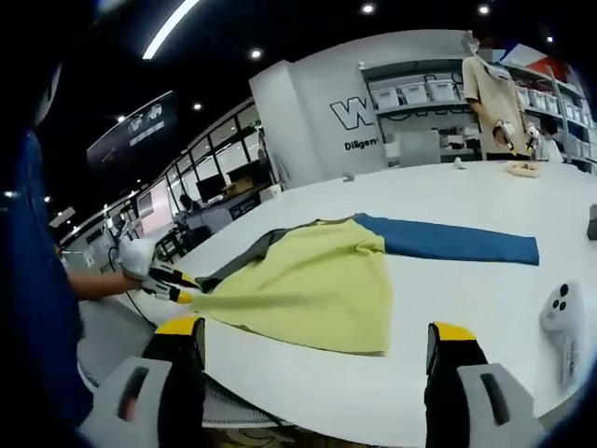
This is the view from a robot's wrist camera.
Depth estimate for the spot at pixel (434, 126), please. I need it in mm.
roughly 1955 millimeters
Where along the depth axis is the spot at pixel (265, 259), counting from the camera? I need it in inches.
roughly 17.5 inches
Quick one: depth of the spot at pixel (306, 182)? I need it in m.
roughly 2.859 meters
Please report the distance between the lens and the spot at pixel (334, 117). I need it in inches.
roughly 97.5 inches
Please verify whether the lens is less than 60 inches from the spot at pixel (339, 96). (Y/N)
N
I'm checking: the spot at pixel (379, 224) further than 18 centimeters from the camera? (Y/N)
Y
